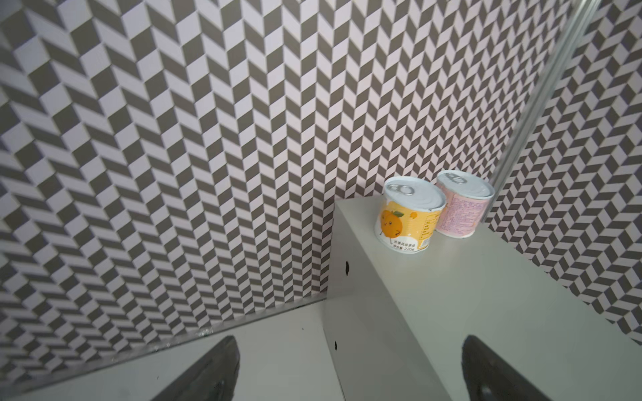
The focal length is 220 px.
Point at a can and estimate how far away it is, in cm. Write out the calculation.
Location: (415, 201)
Endpoints: (401, 252), (418, 178)
Apparent span = sqrt((418 - 401)^2 + (252 - 178)^2) = 76 px
Real span: about 9.2 cm
Distance = focal length * real span / apparent span = 220 * 9.2 / 76 = 26.6 cm
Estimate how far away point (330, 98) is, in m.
0.38
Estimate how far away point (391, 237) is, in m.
0.27
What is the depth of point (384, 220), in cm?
27.1
